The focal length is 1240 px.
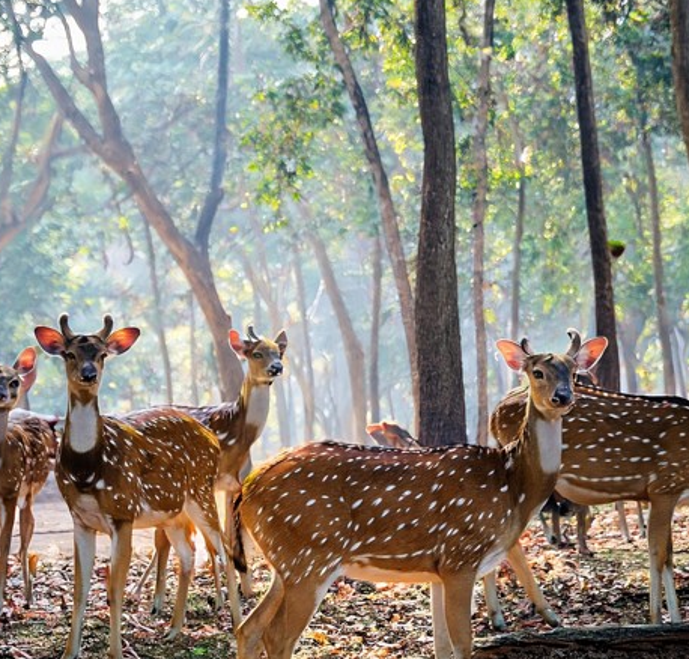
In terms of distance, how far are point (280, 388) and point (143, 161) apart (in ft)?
34.5

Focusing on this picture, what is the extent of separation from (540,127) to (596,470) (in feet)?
69.3

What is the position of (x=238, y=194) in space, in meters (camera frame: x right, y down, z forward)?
(-3.48, -4.42, 40.70)

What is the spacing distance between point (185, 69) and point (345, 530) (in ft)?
126

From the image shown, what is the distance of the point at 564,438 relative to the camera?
9479 mm

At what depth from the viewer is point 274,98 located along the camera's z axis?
2259cm

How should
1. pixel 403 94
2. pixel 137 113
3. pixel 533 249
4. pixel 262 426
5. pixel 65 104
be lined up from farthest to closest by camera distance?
pixel 137 113
pixel 533 249
pixel 65 104
pixel 403 94
pixel 262 426

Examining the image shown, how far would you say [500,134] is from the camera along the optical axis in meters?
24.5

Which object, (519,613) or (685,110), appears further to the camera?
(685,110)

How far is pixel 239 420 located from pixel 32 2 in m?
17.6

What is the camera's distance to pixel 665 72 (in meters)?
22.5

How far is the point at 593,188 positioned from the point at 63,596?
749 centimetres

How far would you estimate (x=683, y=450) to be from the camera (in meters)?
9.29

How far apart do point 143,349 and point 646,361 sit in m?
24.7

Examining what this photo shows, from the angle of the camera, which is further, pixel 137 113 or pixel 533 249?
pixel 137 113

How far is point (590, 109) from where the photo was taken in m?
14.6

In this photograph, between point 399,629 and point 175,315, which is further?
point 175,315

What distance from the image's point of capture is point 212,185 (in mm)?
26463

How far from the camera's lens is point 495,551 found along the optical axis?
6720 millimetres

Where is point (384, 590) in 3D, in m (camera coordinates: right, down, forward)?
(0.35, 2.26, 10.68)

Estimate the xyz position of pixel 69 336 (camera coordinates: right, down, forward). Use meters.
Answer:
(-1.80, 0.04, 8.11)

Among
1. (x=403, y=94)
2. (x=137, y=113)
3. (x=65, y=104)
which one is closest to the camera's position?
(x=403, y=94)

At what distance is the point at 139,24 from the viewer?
4462 cm
